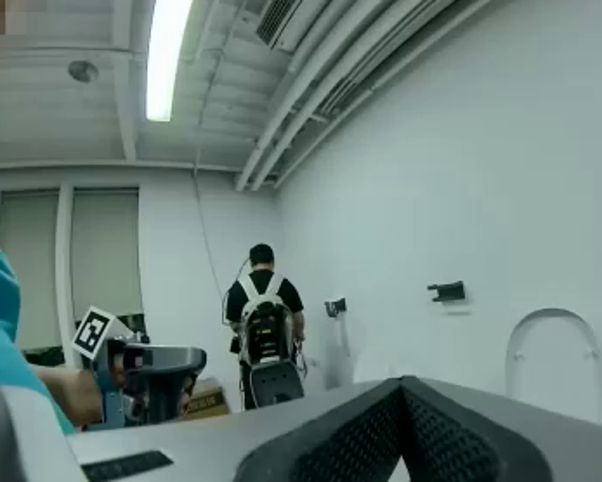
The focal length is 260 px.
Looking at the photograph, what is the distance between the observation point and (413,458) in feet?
0.266

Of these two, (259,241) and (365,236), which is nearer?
(365,236)

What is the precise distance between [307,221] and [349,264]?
75.6 centimetres

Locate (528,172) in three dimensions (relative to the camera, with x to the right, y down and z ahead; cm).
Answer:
(92.2, -31.2, 80.5)

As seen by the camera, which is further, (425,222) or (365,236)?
(365,236)

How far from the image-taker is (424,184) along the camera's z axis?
1337 mm

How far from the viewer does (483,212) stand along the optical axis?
1.011m

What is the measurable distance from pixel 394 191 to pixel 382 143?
36.3 centimetres

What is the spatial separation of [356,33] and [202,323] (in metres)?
2.703

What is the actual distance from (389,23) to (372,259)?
145.9cm

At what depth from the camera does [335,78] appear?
1593mm

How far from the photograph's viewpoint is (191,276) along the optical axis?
2.744 meters

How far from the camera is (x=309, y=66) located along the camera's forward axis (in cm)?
150.8

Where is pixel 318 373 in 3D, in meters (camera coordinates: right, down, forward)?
(0.095, 1.137, 2.166)

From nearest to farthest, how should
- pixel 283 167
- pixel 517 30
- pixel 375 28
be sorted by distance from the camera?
pixel 517 30 → pixel 375 28 → pixel 283 167

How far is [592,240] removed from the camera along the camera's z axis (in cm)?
56.8

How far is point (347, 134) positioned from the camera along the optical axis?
200.2 cm

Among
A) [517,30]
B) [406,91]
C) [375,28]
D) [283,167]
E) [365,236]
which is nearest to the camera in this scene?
[517,30]

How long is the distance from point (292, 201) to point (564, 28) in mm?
2660

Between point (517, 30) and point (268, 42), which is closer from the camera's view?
point (517, 30)

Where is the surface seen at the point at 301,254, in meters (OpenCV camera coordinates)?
(-0.003, 0.132, 2.763)

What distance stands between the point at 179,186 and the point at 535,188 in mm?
3174

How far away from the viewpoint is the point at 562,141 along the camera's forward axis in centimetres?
65.8
